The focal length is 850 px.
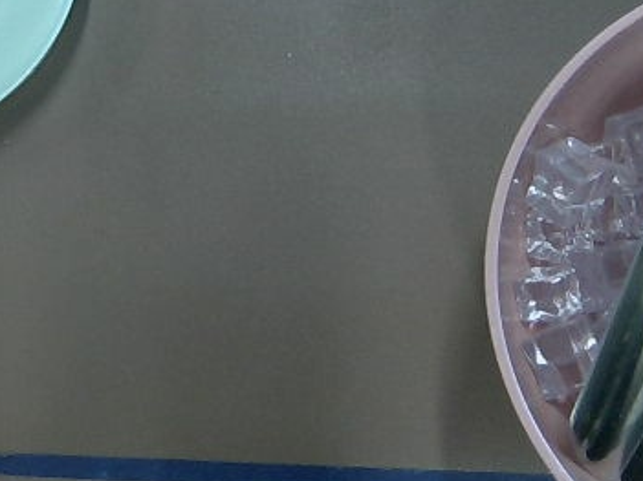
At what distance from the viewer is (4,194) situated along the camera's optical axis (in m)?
0.374

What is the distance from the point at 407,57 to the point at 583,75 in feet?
0.335

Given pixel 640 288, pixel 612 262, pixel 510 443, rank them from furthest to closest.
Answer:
pixel 510 443
pixel 612 262
pixel 640 288

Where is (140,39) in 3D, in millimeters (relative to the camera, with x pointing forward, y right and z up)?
(378, -83, 92)

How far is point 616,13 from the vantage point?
14.73 inches

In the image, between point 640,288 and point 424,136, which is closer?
point 640,288

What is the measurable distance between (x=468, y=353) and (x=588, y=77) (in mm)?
127

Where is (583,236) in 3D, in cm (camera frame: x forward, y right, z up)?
(33.0, 9.7, 0.2)

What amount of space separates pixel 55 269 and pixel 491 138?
7.86 inches

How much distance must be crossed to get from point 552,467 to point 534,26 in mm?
195

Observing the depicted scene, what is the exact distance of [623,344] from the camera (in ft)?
0.946

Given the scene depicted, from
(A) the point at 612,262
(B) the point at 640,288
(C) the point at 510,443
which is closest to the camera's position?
(B) the point at 640,288

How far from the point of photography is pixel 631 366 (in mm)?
289

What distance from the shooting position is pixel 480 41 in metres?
0.375

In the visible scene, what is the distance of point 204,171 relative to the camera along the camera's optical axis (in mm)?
373

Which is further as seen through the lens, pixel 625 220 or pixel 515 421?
pixel 515 421

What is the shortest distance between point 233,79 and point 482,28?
11.1cm

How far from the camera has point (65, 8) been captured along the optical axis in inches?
14.64

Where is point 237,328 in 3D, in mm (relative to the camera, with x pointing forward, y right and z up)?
(368, -37, -38)

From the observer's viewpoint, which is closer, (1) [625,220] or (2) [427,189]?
(1) [625,220]

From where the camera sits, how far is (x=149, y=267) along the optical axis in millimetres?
371

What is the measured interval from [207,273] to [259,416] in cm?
6.5

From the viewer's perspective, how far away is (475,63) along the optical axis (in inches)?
14.72
